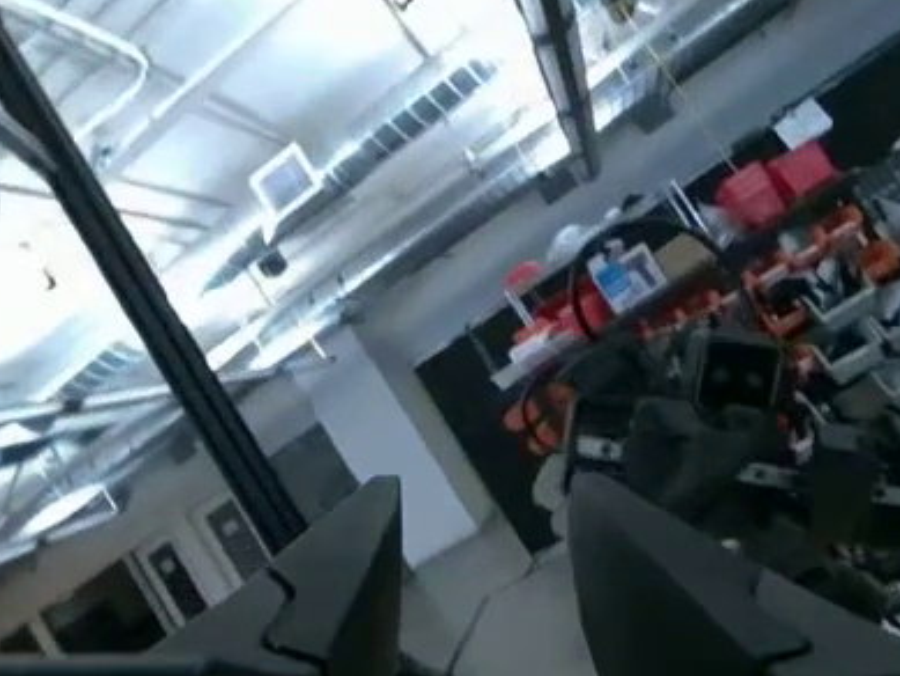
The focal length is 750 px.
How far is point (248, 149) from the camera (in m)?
3.801
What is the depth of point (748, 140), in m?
4.583
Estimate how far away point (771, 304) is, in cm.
209.3
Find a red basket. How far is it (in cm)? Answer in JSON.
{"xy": [748, 197], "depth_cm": 207.6}
